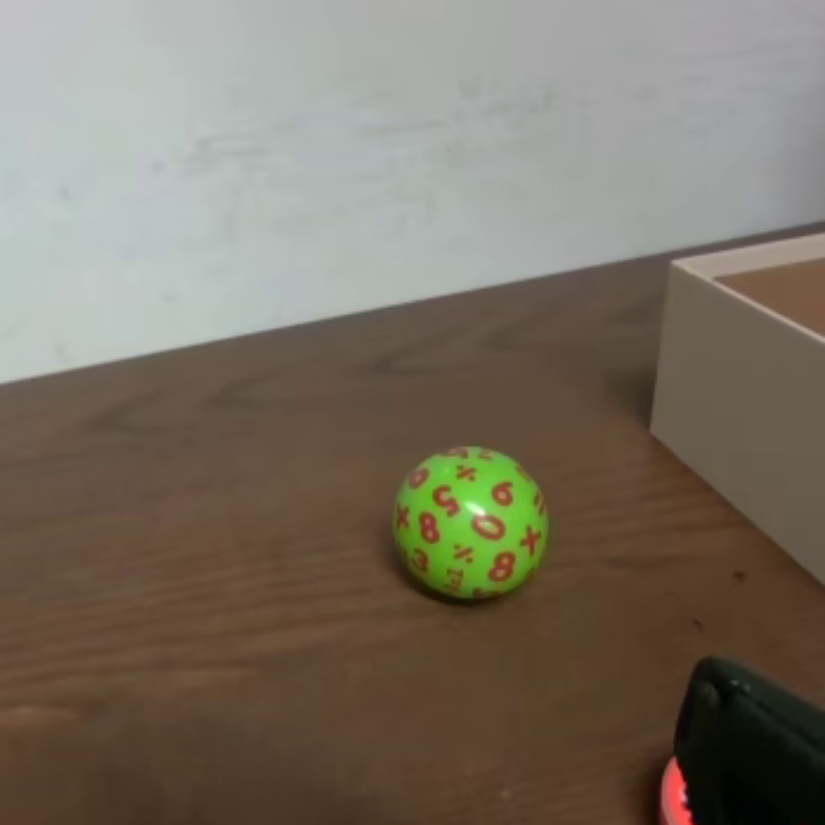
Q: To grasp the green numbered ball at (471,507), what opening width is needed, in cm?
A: 6.3
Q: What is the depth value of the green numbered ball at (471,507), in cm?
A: 30.9
